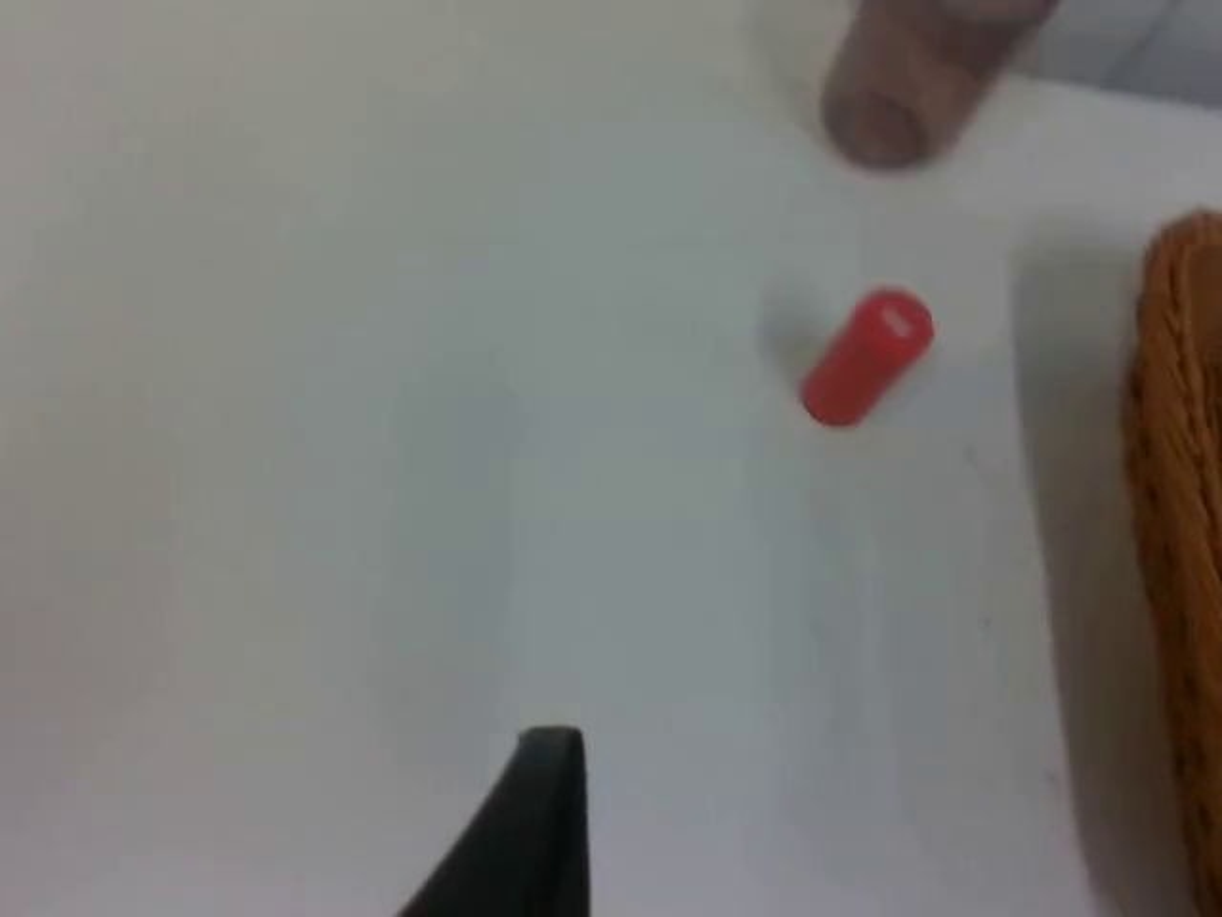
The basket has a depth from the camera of 420 millimetres.
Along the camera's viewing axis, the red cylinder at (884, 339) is 423 millimetres out.
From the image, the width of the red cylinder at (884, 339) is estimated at 27 millimetres.
